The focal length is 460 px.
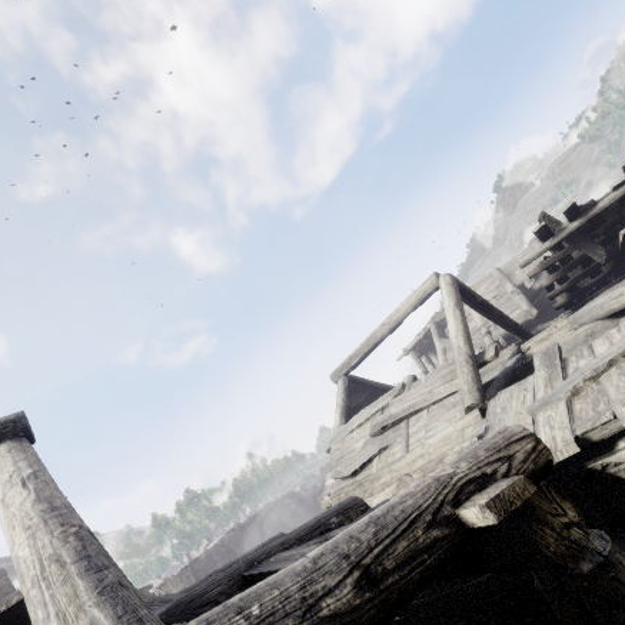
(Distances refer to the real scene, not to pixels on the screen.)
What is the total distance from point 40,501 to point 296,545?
208 cm

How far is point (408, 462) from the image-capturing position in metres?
9.09

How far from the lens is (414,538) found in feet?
6.74

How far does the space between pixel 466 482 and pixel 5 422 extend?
18.3 feet

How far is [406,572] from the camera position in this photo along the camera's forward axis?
6.35 ft

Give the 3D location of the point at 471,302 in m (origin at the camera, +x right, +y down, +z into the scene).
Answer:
(4.74, -0.27, 13.18)

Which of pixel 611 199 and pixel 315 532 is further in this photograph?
pixel 611 199

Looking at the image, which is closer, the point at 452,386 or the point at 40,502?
the point at 40,502

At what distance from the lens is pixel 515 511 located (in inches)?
108

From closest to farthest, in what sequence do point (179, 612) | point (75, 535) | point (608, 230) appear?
point (75, 535)
point (179, 612)
point (608, 230)

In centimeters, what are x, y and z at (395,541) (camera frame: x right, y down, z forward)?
(40, 109, 203)

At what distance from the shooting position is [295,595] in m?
1.76

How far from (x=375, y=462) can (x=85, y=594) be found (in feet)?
27.4

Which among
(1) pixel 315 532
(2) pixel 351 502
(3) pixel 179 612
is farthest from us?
(2) pixel 351 502

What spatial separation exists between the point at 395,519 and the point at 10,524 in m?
3.11

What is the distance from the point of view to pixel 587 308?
30.5 ft

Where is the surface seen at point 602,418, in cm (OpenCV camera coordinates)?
(348, 126, 497)

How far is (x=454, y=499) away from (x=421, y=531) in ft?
1.03

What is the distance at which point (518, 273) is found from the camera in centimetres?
2296

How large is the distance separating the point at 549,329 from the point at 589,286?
2016 millimetres

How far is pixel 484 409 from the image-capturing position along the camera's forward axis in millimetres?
8261

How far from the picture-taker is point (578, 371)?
630 centimetres

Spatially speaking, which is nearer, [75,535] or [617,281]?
[75,535]
